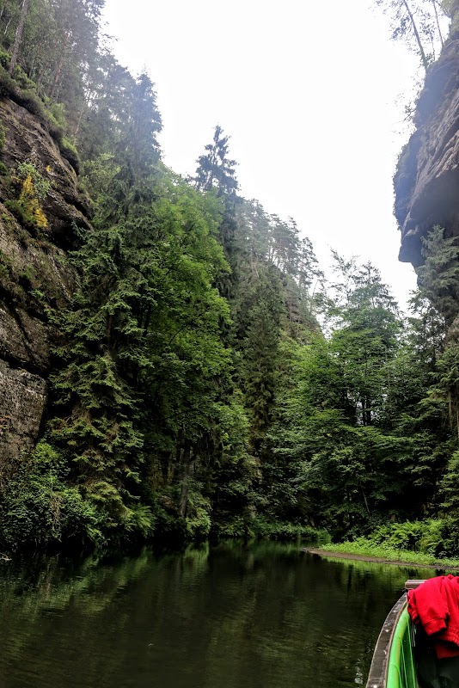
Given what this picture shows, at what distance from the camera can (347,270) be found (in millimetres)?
34125

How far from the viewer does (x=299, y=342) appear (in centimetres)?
5062

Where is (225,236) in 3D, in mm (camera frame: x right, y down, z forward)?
(-292, -8141, 36188)

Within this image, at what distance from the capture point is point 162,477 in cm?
2478

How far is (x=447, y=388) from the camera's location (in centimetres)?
2255

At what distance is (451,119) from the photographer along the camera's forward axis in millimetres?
26547

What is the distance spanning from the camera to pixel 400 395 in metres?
27.0

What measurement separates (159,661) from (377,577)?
11490mm

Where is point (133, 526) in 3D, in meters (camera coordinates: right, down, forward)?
(-3.51, 6.68, 17.55)

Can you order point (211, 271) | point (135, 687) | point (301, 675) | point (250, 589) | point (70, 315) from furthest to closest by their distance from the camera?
1. point (211, 271)
2. point (70, 315)
3. point (250, 589)
4. point (301, 675)
5. point (135, 687)

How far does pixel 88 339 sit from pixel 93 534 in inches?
276

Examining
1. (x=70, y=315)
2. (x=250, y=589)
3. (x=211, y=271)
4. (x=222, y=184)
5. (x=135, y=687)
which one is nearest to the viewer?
(x=135, y=687)

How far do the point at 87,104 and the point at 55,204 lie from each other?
2366 cm

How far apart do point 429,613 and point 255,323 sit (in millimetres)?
36290

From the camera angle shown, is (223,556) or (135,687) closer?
(135,687)

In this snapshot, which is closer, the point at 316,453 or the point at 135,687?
the point at 135,687

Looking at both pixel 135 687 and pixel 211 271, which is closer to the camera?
pixel 135 687

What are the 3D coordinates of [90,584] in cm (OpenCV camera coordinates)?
(-285, 493, 984)

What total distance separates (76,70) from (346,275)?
26.3 m

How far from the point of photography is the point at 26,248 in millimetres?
18391

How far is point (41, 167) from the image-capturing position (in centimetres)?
2172

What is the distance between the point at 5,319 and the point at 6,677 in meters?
13.1

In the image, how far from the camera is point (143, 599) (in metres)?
8.88
